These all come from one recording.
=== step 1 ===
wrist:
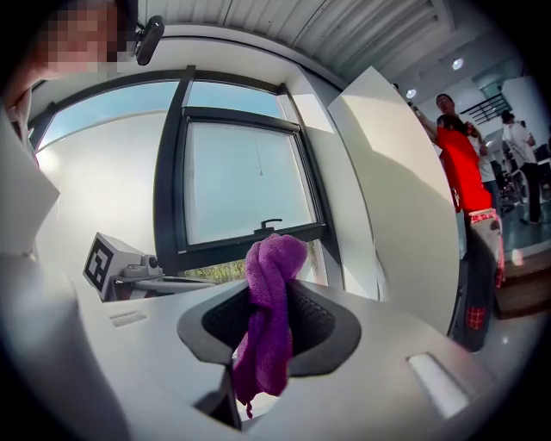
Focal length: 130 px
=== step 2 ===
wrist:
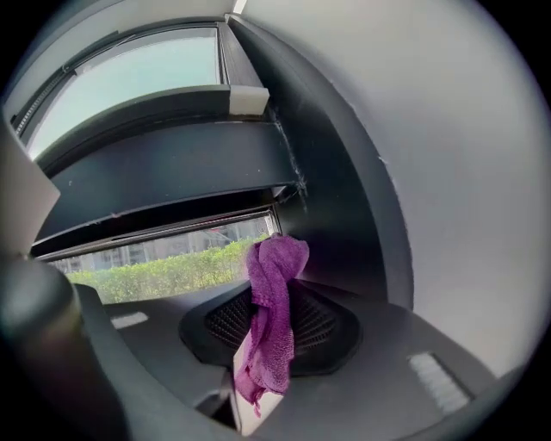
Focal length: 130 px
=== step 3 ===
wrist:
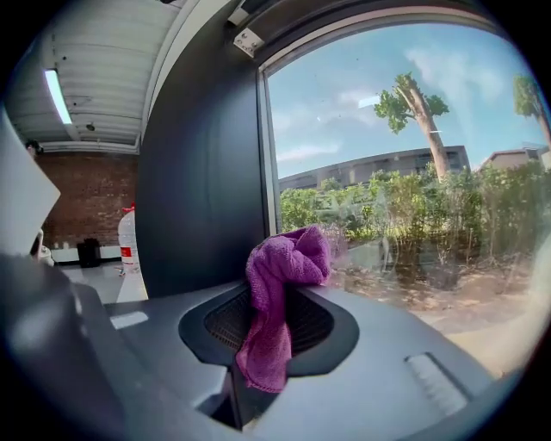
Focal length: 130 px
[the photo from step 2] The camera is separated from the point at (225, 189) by 7.9 cm.
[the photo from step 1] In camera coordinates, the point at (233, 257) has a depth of 56.5 cm.
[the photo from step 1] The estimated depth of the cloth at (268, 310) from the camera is 7.9 cm.
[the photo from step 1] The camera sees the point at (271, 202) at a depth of 77.0 cm.
